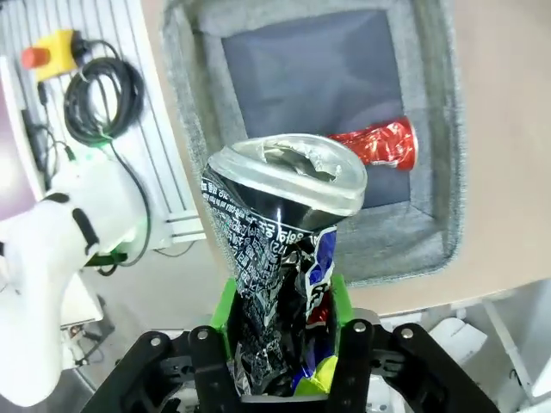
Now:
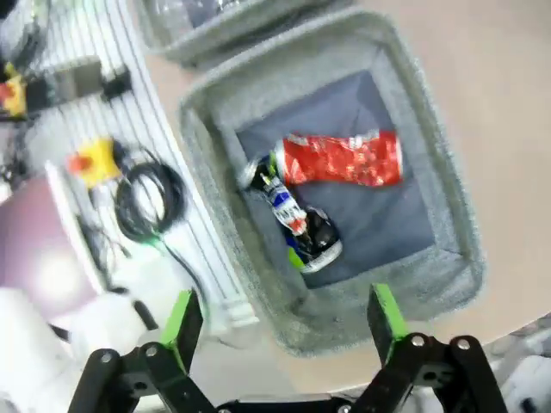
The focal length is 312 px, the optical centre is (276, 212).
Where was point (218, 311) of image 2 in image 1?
[160, 224]
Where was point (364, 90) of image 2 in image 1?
[376, 27]
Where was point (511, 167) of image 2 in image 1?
[498, 147]
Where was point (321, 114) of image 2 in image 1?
[323, 39]
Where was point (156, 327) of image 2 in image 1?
[96, 240]
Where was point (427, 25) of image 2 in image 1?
out of view
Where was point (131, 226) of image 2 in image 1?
[78, 125]
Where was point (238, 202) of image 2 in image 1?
[210, 116]
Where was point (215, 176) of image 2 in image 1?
[192, 84]
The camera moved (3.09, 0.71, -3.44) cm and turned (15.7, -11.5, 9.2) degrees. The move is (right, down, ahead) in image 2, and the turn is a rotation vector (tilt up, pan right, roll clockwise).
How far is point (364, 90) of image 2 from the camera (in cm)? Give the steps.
Same point in image 1: (376, 27)
Lens distortion: too large to triangulate
Depth by eye: about 30.3 cm
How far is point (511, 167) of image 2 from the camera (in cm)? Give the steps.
Same point in image 1: (498, 147)
Lens distortion: too large to triangulate
Depth by eye: about 28.5 cm
